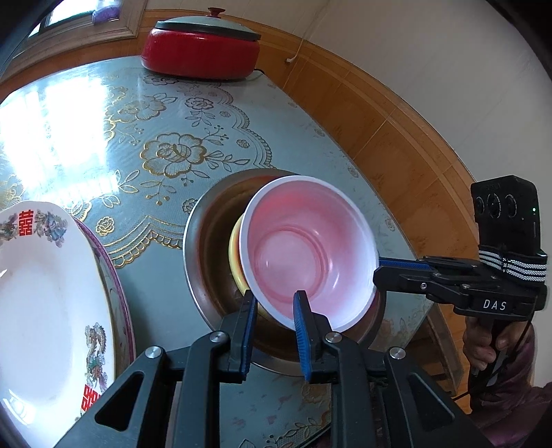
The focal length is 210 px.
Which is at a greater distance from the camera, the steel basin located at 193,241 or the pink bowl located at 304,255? The pink bowl
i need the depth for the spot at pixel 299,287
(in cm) 17.3 cm
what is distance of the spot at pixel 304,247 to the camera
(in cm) 18.4 cm
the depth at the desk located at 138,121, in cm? 23.7 cm
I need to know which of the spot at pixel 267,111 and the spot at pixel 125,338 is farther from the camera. The spot at pixel 267,111
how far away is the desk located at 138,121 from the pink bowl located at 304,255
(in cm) 31.0 cm
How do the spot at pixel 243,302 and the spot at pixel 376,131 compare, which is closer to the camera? The spot at pixel 243,302
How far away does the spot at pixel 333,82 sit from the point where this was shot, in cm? 102.8 cm
